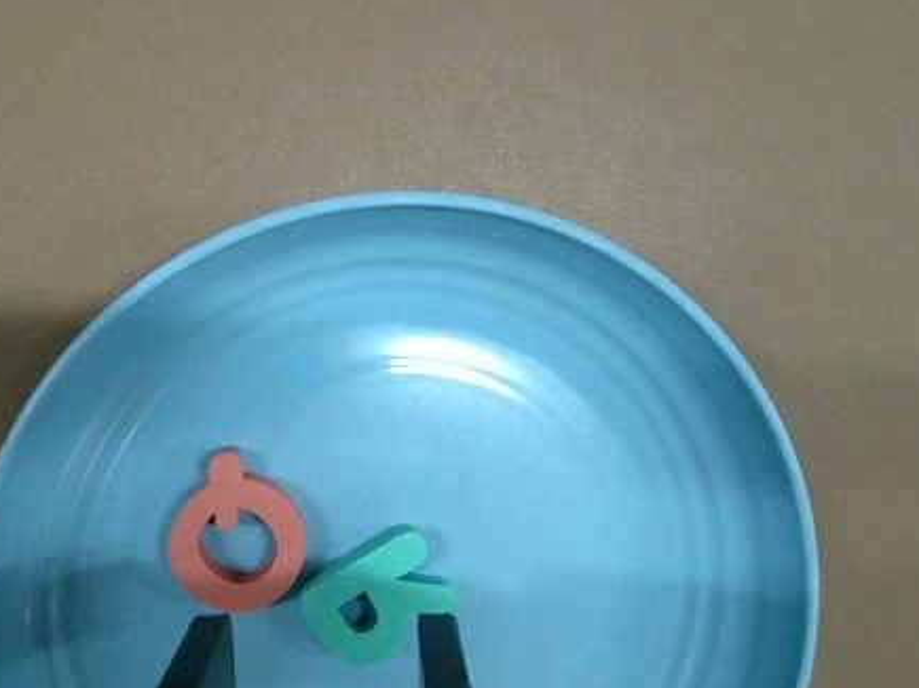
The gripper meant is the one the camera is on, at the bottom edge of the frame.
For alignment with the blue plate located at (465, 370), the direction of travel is right.
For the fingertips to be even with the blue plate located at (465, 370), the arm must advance 4.1 centimeters.
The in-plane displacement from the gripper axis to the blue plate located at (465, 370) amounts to 3.2 centimeters to the right and 5.2 centimeters up.
